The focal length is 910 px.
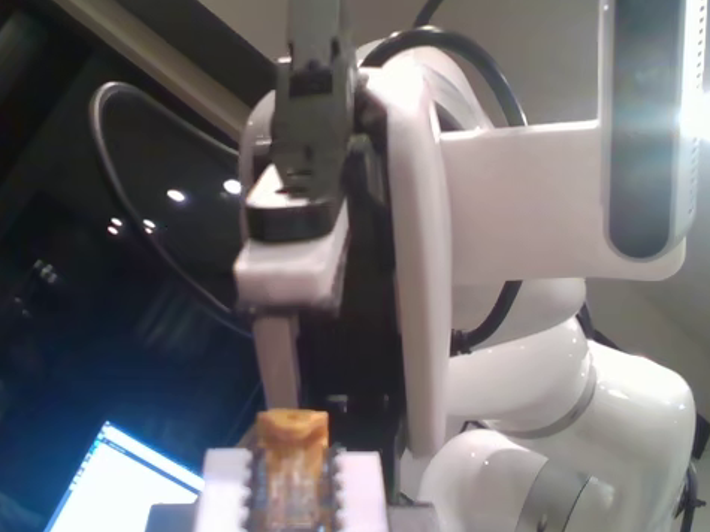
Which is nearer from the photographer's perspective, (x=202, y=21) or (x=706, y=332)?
(x=202, y=21)

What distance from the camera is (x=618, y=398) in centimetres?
68.0

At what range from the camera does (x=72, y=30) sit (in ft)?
10.083

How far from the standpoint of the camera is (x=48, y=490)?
3031 millimetres

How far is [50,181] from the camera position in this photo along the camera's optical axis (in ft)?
10.402

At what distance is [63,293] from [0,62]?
0.811 m

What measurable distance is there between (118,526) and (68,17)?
167.1cm

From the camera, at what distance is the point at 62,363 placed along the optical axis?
123.62 inches

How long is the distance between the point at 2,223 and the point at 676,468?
2.804 metres

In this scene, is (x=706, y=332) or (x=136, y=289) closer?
(x=136, y=289)

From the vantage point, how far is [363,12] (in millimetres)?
3068

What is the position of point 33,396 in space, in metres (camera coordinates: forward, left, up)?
(3.071, 1.093, -0.445)

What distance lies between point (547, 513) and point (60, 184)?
2790 mm

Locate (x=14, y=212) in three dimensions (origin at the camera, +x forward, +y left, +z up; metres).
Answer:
(3.086, 1.167, 0.182)

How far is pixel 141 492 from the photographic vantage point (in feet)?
7.852

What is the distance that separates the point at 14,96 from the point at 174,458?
141.7 cm

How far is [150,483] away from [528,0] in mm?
1706

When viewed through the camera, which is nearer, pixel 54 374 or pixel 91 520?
pixel 91 520

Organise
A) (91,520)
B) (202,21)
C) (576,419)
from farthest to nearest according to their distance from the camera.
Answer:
(202,21) → (91,520) → (576,419)

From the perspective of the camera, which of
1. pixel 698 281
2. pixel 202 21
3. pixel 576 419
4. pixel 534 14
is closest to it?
pixel 576 419

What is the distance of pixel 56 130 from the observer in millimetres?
3183

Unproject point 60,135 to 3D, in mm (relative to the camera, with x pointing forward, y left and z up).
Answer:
(3193, 1042, 463)

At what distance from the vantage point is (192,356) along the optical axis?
11.189 feet
